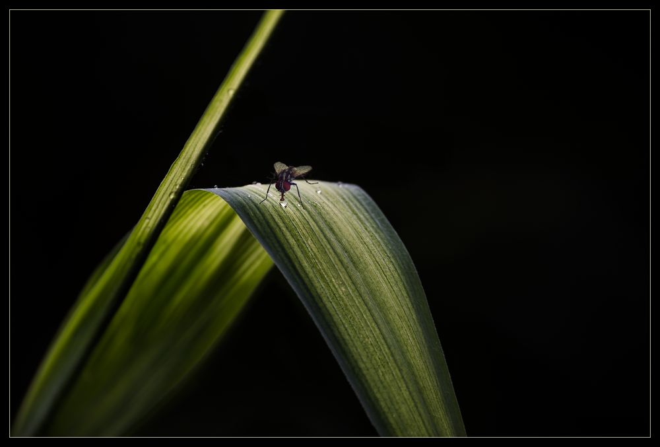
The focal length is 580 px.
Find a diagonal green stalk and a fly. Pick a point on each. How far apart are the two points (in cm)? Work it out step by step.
Diagonal green stalk: at (131, 251), depth ~ 7.1 cm
Fly: at (288, 179), depth ~ 8.2 cm
Offset across the image ~ 2.1 cm
Depth offset = 8.2 - 7.1 = 1.1 cm
Total distance = sqrt(offset across the image**2 + depth offset**2) = sqrt(2.1**2 + 1.1**2) = 2.4 cm
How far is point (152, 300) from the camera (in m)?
0.086
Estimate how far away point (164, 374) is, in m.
0.091
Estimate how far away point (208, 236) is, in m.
0.087
